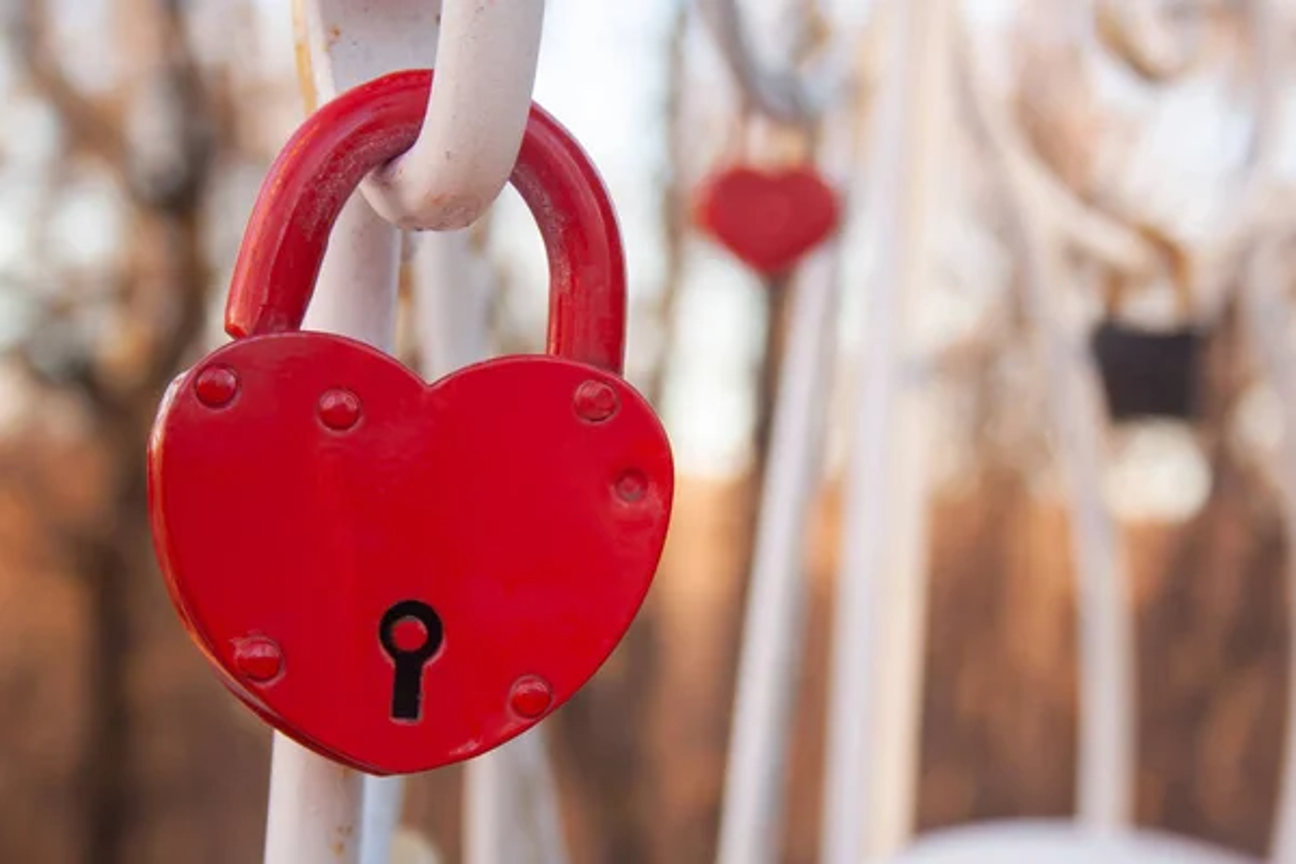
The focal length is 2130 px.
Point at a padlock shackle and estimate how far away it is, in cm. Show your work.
Location: (376, 143)
Endpoints: (260, 195), (618, 243)
Span in pixels = √((618 - 260)² + (243 - 195)²) = 361 px
Actual span ≈ 4.1 cm
Depth = focal length · actual span / span in pixels = 2130 · 4.1 / 361 = 24.2 cm
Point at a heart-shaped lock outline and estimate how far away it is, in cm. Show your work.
Location: (279, 318)
Endpoints: (363, 765), (428, 72)
Span in pixels = √((428 - 363)² + (765 - 72)²) = 696 px
Actual span ≈ 8.0 cm
Depth = focal length · actual span / span in pixels = 2130 · 8.0 / 696 = 24.5 cm
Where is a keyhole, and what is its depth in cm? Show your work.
Location: (409, 653)
Endpoints: (405, 720), (413, 601)
Span in pixels = √((413 - 405)² + (720 - 601)²) = 119 px
Actual span ≈ 1.3 cm
Depth = focal length · actual span / span in pixels = 2130 · 1.3 / 119 = 23.3 cm
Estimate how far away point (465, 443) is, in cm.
24.0
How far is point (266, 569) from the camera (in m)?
0.233
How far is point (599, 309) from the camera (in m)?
0.260
